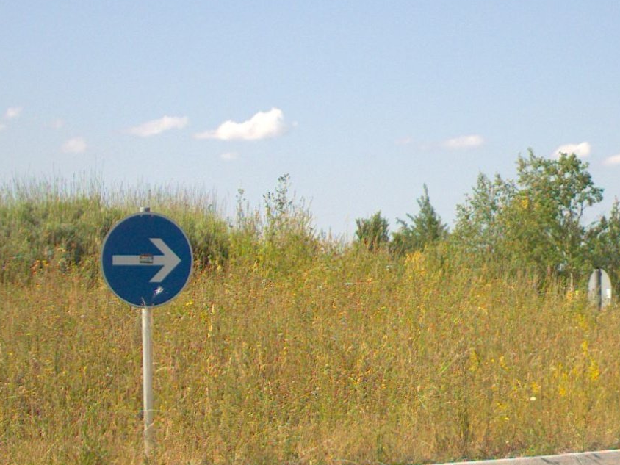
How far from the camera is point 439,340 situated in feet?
66.3

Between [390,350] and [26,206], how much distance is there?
4405 millimetres

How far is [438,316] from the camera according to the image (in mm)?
20837

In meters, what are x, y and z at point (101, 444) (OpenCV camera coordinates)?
(-1.23, 1.24, 14.90)

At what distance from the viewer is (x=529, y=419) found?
55.1 feet

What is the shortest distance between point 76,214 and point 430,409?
6.58 m

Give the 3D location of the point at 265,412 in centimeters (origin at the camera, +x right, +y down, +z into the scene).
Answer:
(-29, 117, 1650)

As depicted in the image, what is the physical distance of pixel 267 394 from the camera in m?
16.3

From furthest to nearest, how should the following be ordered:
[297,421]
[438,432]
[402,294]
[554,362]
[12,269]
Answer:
[402,294], [12,269], [554,362], [297,421], [438,432]

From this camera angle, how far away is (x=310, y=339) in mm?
19252

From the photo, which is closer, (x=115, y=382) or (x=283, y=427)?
(x=283, y=427)

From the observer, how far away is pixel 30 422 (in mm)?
17043

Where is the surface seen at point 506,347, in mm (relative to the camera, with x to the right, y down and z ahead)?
(1566, 905, 20024)

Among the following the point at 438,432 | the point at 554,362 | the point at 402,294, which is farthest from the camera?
the point at 402,294

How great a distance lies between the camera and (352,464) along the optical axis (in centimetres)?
1533

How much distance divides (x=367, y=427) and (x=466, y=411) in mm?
2482

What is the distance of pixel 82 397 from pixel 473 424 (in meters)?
2.77

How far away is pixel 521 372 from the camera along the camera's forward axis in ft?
64.2

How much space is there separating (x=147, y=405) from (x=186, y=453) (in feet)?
6.87

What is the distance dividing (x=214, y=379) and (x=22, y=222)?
591 centimetres

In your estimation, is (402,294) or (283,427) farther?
(402,294)

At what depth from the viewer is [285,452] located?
1544 cm

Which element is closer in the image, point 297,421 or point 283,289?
point 297,421
